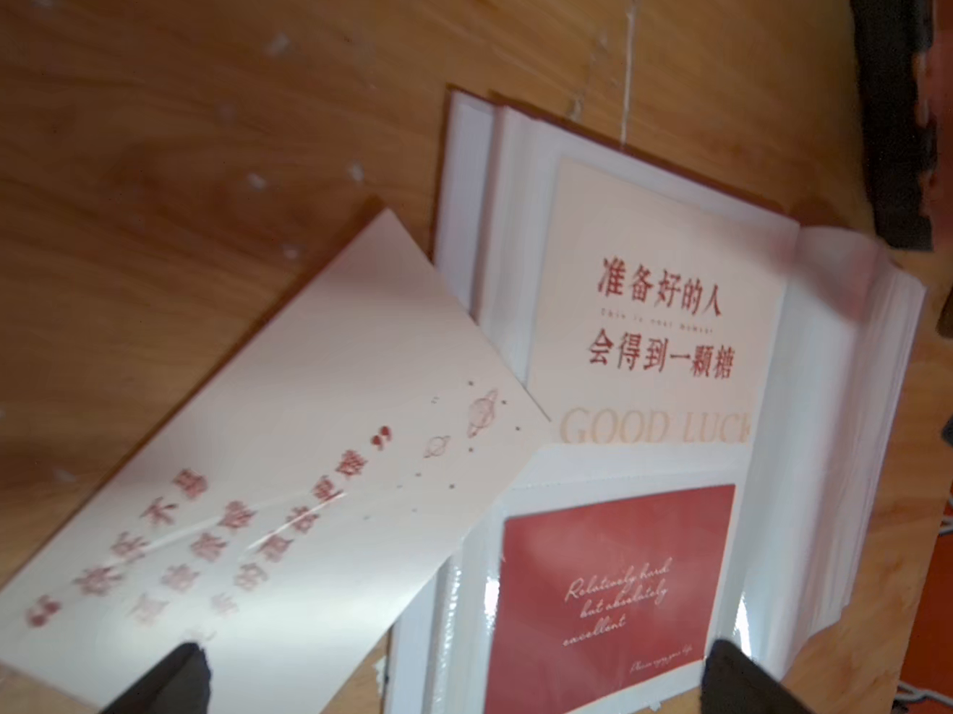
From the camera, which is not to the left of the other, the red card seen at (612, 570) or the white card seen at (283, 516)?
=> the red card
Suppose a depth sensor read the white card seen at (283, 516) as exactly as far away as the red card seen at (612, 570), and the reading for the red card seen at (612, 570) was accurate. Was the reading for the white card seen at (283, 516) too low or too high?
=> too high
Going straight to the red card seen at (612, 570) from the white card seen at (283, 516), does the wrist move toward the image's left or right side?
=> right
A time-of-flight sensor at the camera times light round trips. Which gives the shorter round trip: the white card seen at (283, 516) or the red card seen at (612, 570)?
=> the white card
